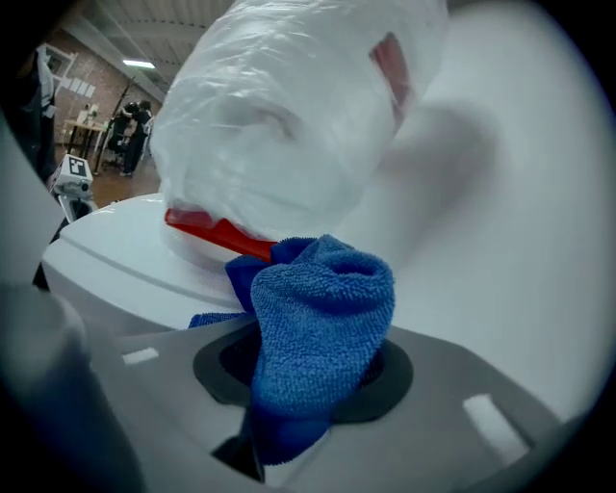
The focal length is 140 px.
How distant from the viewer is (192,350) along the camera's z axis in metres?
0.04

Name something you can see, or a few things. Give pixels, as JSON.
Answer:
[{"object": "cloth", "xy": [322, 298]}]
